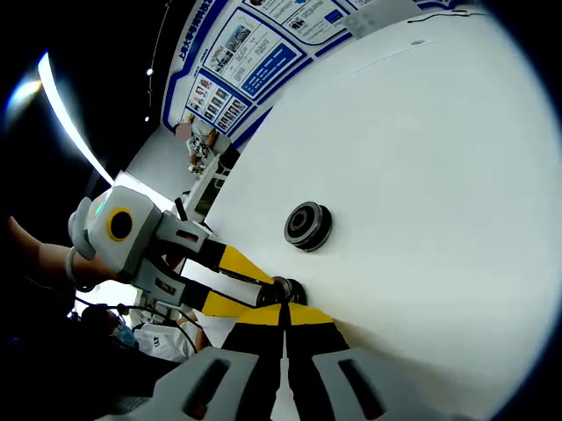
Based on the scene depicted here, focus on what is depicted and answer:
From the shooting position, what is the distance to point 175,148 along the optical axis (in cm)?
344.7

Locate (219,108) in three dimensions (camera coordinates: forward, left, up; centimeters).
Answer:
(258.4, 107.2, 181.6)

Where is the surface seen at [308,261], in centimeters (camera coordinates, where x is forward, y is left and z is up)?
(15.6, -2.1, -3.8)

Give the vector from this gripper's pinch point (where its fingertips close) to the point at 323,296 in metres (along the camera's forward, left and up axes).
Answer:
(0.001, -0.025, 0.004)

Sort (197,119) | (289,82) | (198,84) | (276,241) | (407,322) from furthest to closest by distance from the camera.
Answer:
1. (197,119)
2. (198,84)
3. (289,82)
4. (276,241)
5. (407,322)

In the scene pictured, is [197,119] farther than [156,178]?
No

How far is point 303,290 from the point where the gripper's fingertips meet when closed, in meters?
0.02

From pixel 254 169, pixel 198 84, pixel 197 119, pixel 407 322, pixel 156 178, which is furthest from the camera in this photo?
pixel 156 178

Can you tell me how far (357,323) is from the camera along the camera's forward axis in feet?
0.31

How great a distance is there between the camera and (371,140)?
17.0cm

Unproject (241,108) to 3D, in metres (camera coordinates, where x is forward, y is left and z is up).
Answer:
(2.502, 0.678, 1.708)

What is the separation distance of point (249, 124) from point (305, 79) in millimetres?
2376

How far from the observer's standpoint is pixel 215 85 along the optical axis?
2.16 metres

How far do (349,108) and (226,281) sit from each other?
1.059ft

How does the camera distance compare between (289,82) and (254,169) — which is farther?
(289,82)

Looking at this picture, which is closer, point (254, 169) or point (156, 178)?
point (254, 169)

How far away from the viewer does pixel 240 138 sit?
313.6 centimetres

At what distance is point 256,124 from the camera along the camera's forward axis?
275.9 cm

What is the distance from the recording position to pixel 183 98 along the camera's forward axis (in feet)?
8.20

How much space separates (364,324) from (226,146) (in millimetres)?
2395

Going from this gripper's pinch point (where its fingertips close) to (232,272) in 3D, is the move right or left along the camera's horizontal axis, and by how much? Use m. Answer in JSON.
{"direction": "left", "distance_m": 0.045}

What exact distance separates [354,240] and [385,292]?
48 millimetres

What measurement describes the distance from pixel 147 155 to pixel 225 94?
7.574 feet

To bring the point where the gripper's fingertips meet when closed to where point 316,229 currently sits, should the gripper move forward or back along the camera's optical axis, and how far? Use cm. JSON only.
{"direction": "forward", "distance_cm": 2.0}

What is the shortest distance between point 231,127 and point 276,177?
3.20 metres

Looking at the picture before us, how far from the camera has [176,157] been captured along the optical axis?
11.354ft

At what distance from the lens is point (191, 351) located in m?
0.51
